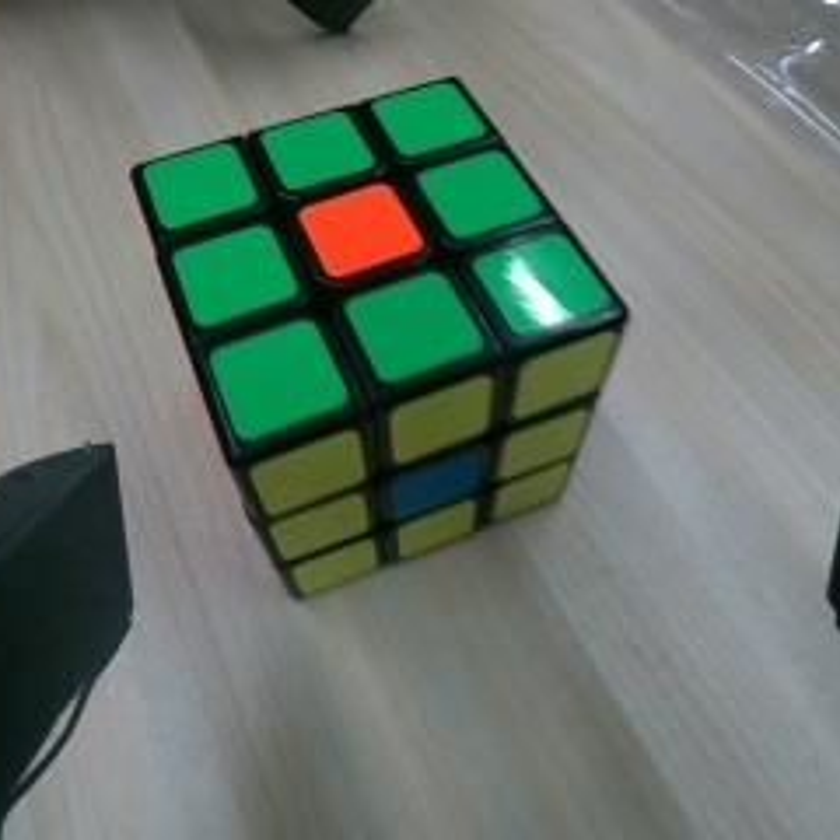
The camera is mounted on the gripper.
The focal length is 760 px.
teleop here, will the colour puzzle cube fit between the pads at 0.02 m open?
No

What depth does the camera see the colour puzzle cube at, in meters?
0.10

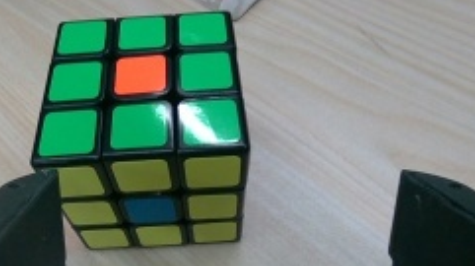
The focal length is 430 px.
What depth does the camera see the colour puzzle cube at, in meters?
0.11

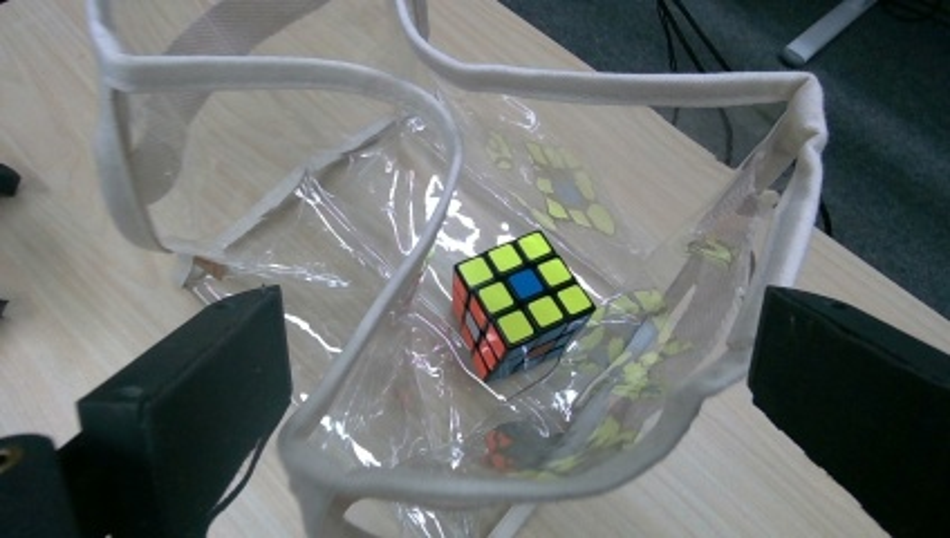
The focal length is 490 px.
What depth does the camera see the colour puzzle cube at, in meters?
0.26

